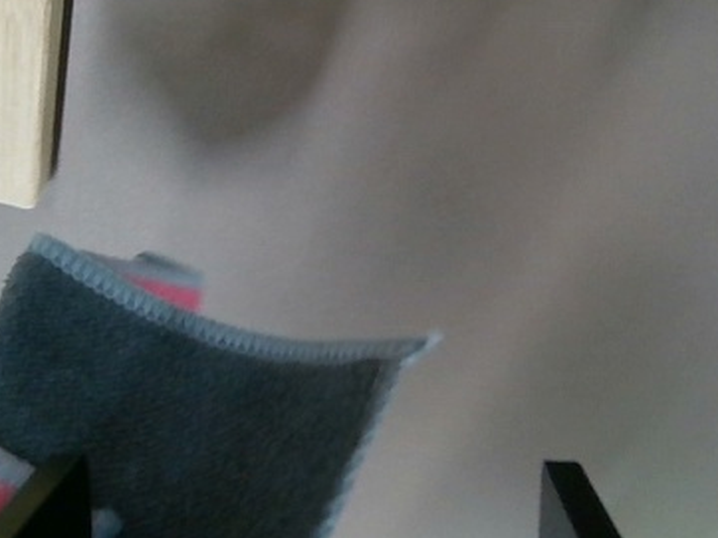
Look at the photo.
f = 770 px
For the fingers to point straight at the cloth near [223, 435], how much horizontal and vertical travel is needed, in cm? left by 1.9 cm / up by 1.2 cm
